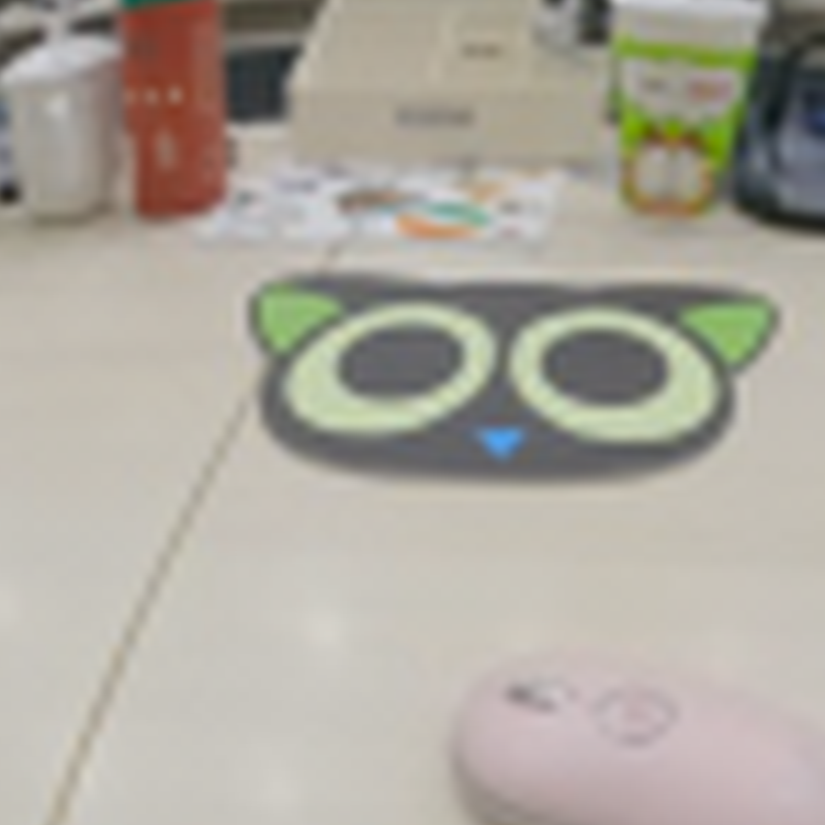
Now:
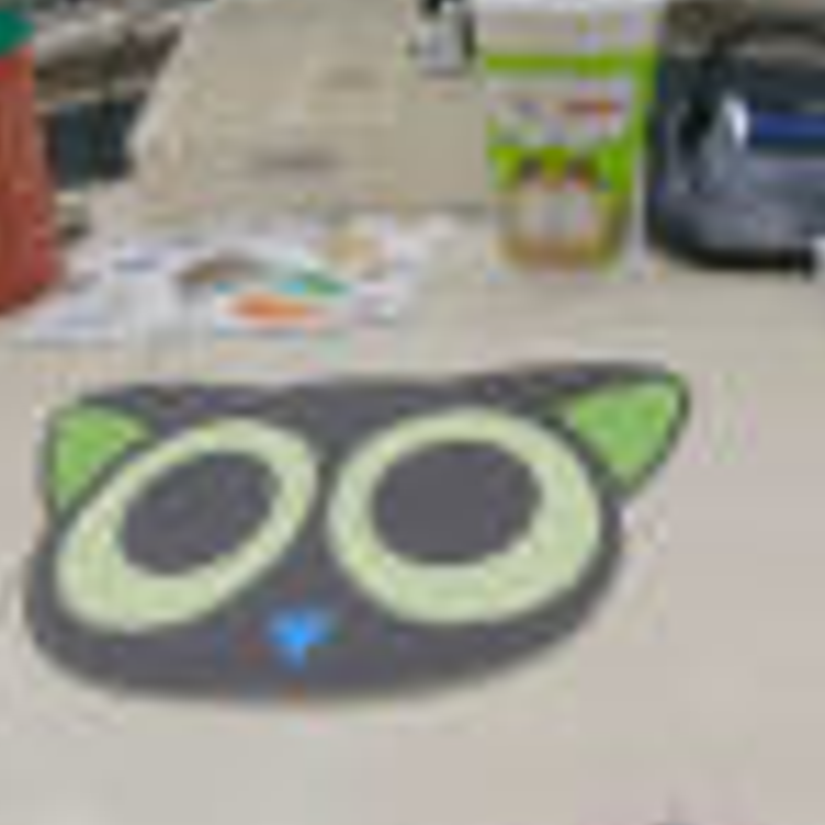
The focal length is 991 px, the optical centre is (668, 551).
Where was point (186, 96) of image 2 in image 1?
[335, 51]
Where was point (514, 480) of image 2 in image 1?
[649, 356]
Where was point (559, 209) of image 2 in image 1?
[672, 169]
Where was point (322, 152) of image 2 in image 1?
[459, 109]
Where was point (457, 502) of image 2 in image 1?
[608, 367]
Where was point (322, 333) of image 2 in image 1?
[475, 249]
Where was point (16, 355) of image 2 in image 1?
[198, 249]
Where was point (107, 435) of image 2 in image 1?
[306, 307]
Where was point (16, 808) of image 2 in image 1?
[277, 545]
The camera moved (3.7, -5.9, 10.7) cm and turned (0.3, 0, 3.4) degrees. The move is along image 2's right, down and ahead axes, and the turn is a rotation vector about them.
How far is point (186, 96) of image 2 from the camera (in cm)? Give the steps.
Same point in image 1: (335, 51)
Lens distortion: too large to triangulate
Depth ~ 51.2 cm
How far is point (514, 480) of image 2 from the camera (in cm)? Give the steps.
Same point in image 1: (649, 356)
Lens distortion: small
Corrected for the turn = (649, 356) rotated by (-0.3, 0, -3.4) degrees = (638, 363)
Disparity in x = 638 - 514 = 124 px
Pixels from centre = 638 - 668 = -30 px
Depth = (focal length * move right - pixels from centre * move ahead) / disparity = (991 * 3.7 - (-30) * 10.7) / 124 = (3666.7 - (-321)) / 124 = 3987.7 / 124 = 32.2 cm
